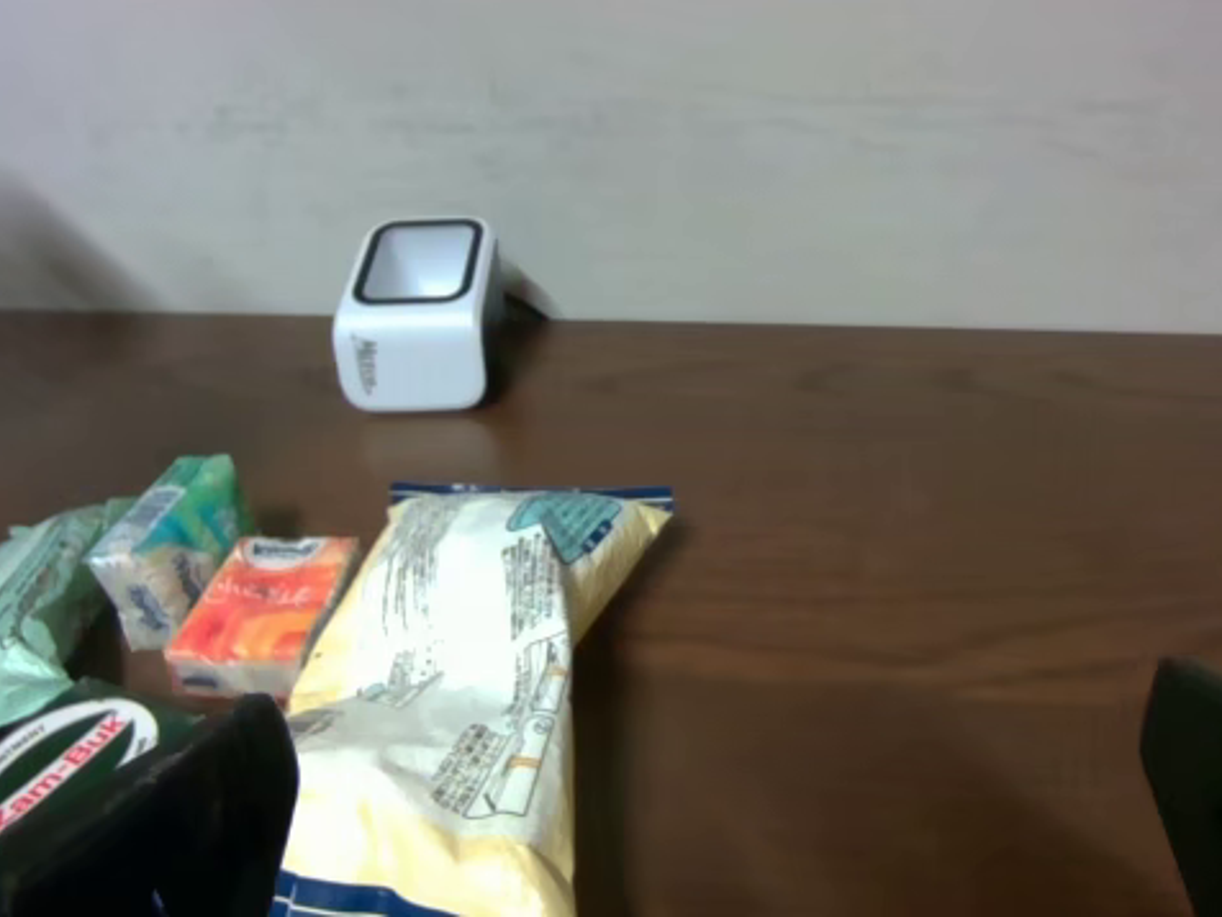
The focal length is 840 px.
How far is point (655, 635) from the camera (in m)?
0.343
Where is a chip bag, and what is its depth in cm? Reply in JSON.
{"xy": [430, 702], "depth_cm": 26.2}
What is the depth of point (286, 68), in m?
0.556
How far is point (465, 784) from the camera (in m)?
0.222
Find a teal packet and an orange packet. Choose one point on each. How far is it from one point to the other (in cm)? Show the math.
Teal packet: pixel (155, 558), depth ≈ 32.0 cm
Orange packet: pixel (234, 648), depth ≈ 30.2 cm
Offset across the image ≈ 5.1 cm
Depth offset = 32.0 - 30.2 = 1.8 cm
Total distance = √(offset across the image² + depth offset²) = √(5.1² + 1.8²) = 5.4 cm
